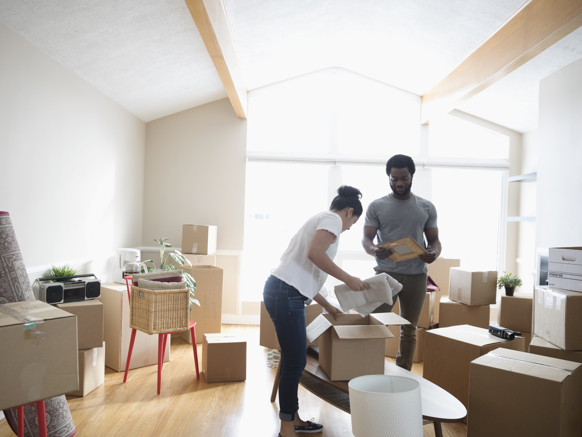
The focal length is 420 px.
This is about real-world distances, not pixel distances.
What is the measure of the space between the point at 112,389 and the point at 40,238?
3.83ft

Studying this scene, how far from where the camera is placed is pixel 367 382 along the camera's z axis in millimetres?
1831

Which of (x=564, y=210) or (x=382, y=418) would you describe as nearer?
(x=382, y=418)

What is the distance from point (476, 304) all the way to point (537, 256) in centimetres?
71

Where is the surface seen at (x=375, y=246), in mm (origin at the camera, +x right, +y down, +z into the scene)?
(536, 175, 2679)

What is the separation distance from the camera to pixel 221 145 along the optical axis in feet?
16.3

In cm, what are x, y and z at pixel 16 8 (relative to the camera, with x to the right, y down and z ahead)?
(-155, -118, 229)

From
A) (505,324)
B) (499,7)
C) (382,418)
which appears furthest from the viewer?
(505,324)

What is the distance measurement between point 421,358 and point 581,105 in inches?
94.3

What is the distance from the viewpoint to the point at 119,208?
4.21m

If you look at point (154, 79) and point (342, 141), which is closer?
point (154, 79)

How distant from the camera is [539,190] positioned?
383 centimetres

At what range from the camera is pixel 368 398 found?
1586mm

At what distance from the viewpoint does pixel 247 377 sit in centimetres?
324

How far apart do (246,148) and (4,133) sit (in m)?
2.85

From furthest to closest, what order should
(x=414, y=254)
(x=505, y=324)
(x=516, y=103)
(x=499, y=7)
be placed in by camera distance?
(x=516, y=103)
(x=505, y=324)
(x=499, y=7)
(x=414, y=254)

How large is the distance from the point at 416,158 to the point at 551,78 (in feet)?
5.52

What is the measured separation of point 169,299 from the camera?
282 centimetres

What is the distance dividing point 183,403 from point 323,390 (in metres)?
0.95

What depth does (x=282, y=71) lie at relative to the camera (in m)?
4.77

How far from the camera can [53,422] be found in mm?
2106

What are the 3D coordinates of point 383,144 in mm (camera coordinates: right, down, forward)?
(1120, -899, 5123)

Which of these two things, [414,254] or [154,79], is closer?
[414,254]
